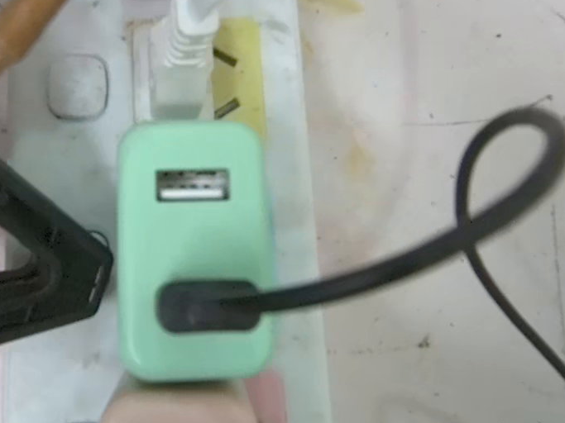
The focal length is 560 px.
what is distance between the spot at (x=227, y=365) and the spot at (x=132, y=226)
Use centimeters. 2.5 cm
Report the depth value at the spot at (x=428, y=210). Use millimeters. 185 mm
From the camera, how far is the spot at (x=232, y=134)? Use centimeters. 9.2 cm
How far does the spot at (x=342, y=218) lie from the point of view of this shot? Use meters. 0.178 m
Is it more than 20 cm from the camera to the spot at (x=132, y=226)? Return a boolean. false
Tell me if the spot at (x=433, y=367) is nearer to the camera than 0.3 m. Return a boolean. true
